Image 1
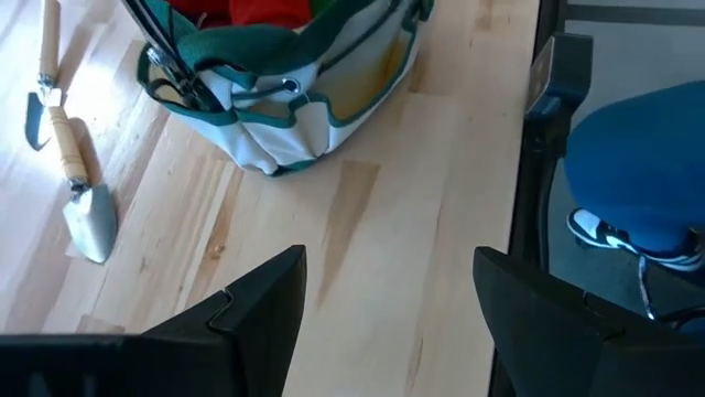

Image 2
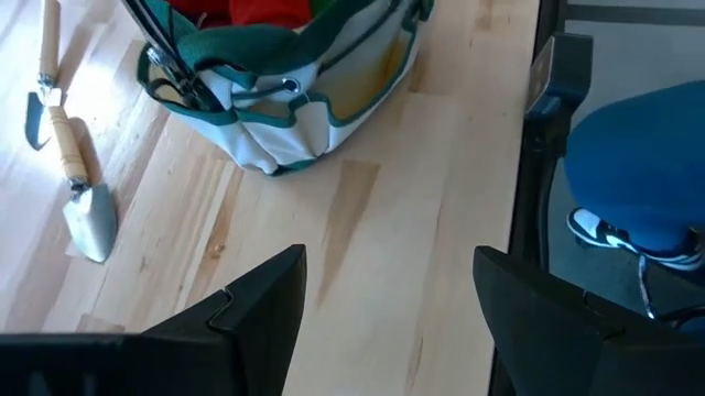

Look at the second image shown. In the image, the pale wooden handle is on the left.
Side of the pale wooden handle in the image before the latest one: left.
